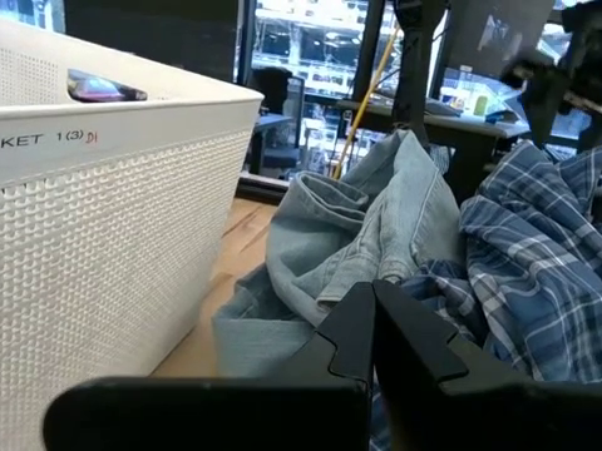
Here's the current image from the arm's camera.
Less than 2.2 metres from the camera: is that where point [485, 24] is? yes
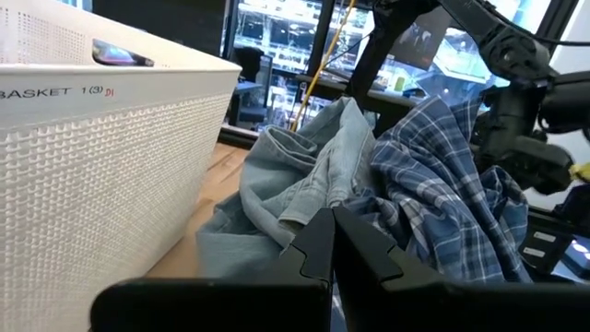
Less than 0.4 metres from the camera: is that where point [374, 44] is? no
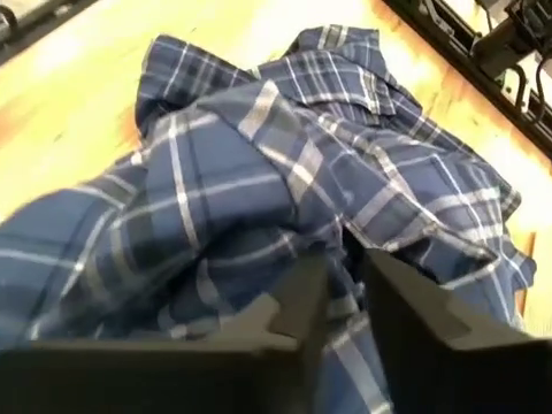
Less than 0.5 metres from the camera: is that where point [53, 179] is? yes
